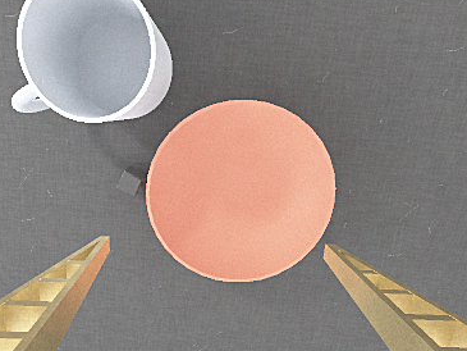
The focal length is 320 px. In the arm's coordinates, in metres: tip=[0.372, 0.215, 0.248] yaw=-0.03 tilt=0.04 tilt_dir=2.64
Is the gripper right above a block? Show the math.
Block: at (132, 181)
Where the gripper would land: (213, 168)
Offset right in the picture ≈ -0.076 m
Offset up in the picture ≈ -0.010 m
Picture right, in the arm's axes = (cos(yaw), sin(yaw)) = (cos(-0.03), sin(-0.03)) = (1.000, -0.030)
Picture up, in the arm's axes = (-sin(yaw), cos(yaw)) = (0.030, 1.000)
Move = offset right × picture right + offset up × picture up = -0.076 × (1.000, -0.030) + (-0.010) × (0.030, 1.000) = (-0.076, -0.008) m
New position = tip + move = (0.372, 0.215) + (-0.076, -0.008) = (0.296, 0.207) m
Distance to move = √((-0.076)² + (-0.008)²) = 0.076 m
Lined up (within 0.02 m)? 0.076 ≥ 0.02, so no
